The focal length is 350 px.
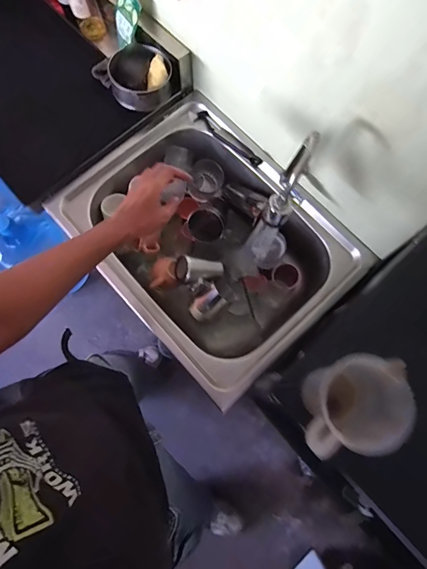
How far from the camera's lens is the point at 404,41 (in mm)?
429

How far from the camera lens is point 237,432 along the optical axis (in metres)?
1.416

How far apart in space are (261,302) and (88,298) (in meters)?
0.970

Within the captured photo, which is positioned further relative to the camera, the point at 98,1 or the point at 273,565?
the point at 273,565

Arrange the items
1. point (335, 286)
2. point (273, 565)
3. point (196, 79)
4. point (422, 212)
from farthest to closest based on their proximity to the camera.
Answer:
point (273, 565) → point (196, 79) → point (335, 286) → point (422, 212)

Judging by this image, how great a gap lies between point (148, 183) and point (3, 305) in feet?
0.898

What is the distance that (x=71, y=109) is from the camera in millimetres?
1174

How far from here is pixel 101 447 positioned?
15.05 inches

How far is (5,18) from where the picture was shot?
1003 mm

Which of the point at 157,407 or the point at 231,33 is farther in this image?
the point at 157,407

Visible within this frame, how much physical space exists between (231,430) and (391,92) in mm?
1279

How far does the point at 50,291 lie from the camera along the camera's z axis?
452mm

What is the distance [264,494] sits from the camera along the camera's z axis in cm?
138.9

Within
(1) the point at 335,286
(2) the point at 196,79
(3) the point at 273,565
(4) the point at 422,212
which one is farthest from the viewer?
(3) the point at 273,565

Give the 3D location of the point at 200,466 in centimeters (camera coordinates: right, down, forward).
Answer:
(-5.2, 72.3, 137.7)

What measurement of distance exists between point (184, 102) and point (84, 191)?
1.099 feet

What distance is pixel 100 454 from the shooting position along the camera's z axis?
1.237 feet

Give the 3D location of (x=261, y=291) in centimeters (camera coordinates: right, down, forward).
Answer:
(11.7, 1.7, 85.2)

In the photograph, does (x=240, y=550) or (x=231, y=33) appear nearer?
(x=231, y=33)

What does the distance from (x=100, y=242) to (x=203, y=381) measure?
383 millimetres

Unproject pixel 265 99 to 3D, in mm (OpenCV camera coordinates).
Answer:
(114, -407, 761)

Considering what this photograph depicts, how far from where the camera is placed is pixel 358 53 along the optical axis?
1.610 ft

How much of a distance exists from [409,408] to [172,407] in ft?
3.611
